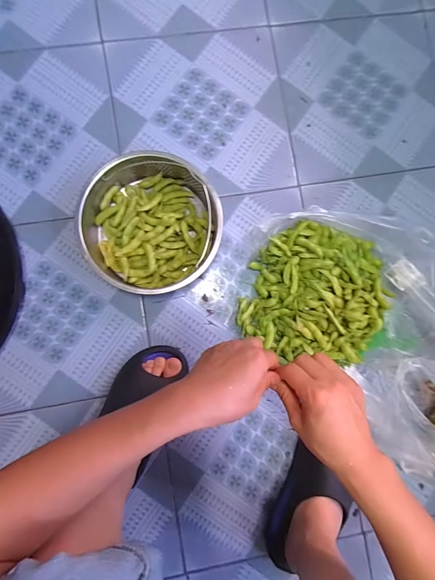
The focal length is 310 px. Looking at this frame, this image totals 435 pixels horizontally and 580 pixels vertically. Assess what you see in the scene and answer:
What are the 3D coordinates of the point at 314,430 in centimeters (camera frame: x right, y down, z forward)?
(9.4, 13.6, 30.3)

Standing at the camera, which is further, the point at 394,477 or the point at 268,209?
the point at 268,209

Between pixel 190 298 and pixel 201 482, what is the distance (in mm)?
305

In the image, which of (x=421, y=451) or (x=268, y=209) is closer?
(x=421, y=451)

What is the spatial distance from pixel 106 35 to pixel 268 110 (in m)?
0.314

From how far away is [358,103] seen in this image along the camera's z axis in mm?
575

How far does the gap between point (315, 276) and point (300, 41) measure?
0.439 meters

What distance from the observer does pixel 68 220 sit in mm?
527

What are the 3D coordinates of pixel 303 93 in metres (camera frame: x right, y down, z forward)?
(0.155, -0.356, 0.568)

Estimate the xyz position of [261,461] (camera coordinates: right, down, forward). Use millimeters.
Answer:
(75, 288, 524)

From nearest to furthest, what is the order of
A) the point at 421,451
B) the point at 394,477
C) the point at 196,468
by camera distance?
the point at 394,477
the point at 421,451
the point at 196,468

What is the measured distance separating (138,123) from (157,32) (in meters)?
0.170

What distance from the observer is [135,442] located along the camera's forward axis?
0.259m

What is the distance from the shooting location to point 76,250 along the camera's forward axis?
0.526m

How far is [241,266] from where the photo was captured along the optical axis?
0.540 m

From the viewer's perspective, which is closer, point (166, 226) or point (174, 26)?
point (166, 226)

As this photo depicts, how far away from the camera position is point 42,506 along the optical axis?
0.753ft

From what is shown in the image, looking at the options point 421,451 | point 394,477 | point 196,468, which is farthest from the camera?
point 196,468

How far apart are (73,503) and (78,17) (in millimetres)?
727

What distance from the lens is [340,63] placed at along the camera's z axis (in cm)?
57.4

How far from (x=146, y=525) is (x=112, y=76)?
75.8cm

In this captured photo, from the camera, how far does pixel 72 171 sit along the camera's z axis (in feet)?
1.748

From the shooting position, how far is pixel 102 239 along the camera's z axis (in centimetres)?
52.8
